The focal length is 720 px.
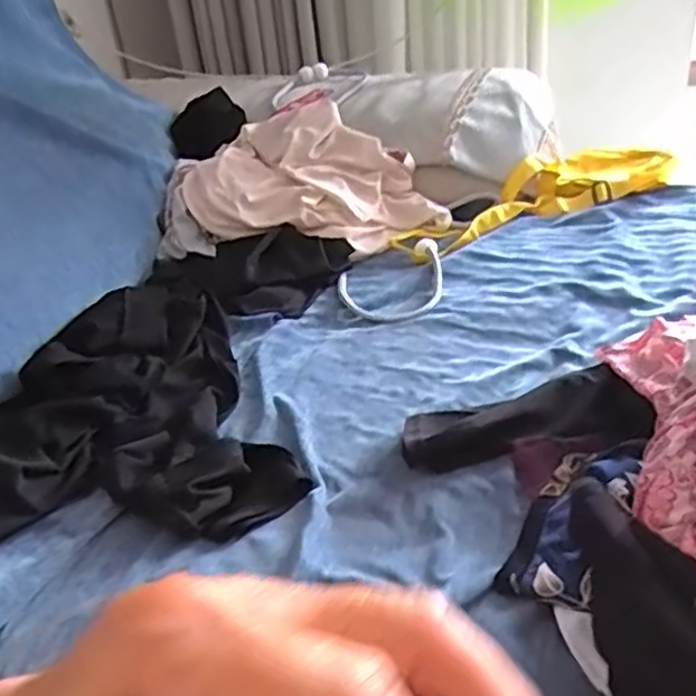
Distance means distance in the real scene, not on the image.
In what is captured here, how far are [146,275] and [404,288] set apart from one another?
0.33m

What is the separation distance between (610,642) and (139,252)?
0.71 m

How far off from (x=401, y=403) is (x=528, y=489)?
163 millimetres

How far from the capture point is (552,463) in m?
0.56

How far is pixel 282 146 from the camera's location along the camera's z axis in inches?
38.35

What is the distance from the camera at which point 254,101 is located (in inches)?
43.84

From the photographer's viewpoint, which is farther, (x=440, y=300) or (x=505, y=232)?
(x=505, y=232)

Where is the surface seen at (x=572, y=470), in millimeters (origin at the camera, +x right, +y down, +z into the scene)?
(170, 93, 546)

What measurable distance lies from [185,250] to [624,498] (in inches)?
25.00

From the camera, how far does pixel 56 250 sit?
802 millimetres

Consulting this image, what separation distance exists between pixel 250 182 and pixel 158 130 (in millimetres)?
187

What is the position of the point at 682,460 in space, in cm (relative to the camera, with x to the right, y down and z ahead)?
(21.1, 7.1, 45.6)

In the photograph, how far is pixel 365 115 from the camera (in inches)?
40.56

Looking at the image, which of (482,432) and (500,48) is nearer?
(482,432)

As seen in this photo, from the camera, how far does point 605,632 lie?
0.39 metres

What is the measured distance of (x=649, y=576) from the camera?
0.39 m

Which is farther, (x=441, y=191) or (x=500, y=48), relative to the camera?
(x=500, y=48)

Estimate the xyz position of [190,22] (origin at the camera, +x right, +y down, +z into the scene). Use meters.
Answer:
(-0.367, -0.758, 1.675)

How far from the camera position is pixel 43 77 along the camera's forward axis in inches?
36.88

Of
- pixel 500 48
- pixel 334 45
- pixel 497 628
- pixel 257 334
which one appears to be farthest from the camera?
pixel 334 45

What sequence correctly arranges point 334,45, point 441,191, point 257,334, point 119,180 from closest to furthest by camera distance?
point 257,334 < point 119,180 < point 441,191 < point 334,45

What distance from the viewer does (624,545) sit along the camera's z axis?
0.39 meters

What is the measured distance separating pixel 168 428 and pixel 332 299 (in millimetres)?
275
